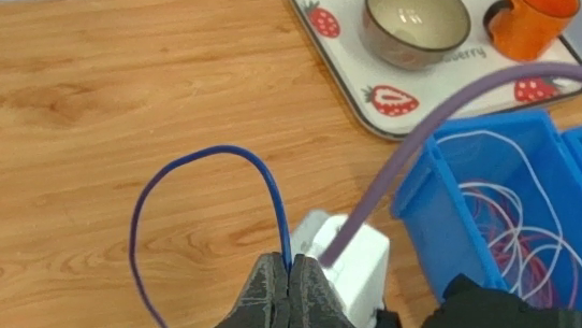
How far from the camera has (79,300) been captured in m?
0.60

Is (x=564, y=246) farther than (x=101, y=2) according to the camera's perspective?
No

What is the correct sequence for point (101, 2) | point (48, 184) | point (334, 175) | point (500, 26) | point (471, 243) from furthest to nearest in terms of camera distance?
point (500, 26) → point (101, 2) → point (334, 175) → point (48, 184) → point (471, 243)

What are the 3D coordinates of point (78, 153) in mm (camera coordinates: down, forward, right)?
(-10, 684, -208)

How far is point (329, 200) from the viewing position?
72.4cm

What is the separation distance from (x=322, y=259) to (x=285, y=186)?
38.9cm

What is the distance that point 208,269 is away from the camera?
647 millimetres

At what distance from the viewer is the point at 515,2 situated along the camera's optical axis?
0.85 meters

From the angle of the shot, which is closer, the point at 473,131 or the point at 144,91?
the point at 473,131

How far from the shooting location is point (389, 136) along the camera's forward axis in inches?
30.86

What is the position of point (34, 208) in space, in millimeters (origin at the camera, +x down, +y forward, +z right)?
(41, 641, -236)

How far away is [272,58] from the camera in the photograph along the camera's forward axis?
32.15 inches

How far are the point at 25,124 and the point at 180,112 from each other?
0.512ft

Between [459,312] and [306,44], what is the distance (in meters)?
0.60

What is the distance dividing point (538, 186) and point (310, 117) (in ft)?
0.83

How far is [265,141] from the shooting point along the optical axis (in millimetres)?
747

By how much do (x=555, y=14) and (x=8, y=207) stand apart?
679 millimetres

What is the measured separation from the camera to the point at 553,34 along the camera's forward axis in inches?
34.55

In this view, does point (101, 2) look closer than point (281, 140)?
No

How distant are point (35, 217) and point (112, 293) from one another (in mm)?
102

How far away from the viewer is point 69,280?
61.0 cm

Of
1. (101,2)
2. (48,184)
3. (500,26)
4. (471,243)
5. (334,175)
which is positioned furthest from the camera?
(500,26)

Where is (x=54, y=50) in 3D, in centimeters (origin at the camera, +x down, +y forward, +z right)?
(-12.1, 74.9, -25.3)
